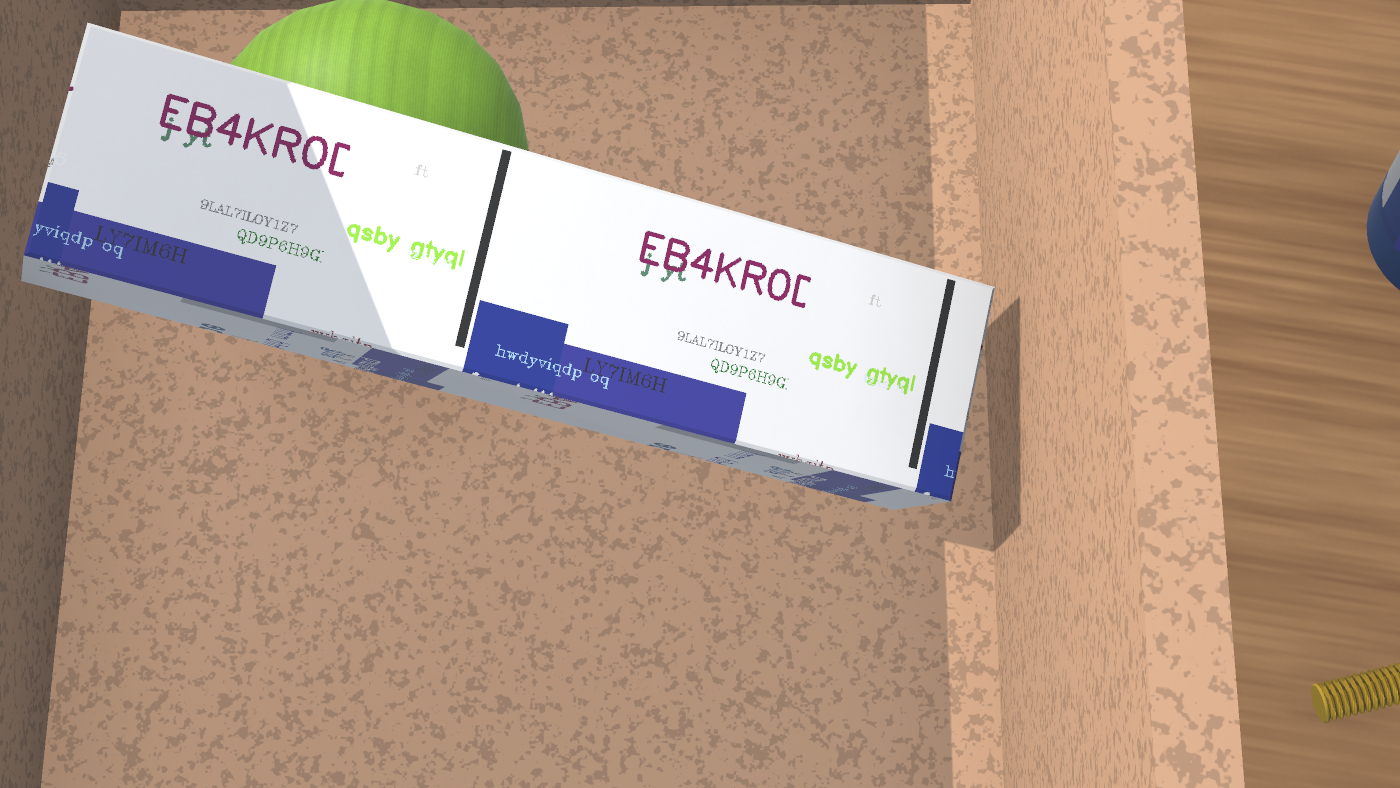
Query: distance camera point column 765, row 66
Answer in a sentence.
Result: The camera is separated from point column 765, row 66 by 64.9 cm.
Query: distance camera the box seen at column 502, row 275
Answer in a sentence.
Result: The camera is separated from the box seen at column 502, row 275 by 50.0 cm.
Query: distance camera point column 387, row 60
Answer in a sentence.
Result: The camera is separated from point column 387, row 60 by 54.0 cm.
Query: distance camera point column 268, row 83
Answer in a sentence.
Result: The camera is separated from point column 268, row 83 by 49.0 cm.
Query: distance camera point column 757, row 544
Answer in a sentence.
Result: The camera is separated from point column 757, row 544 by 60.0 cm.
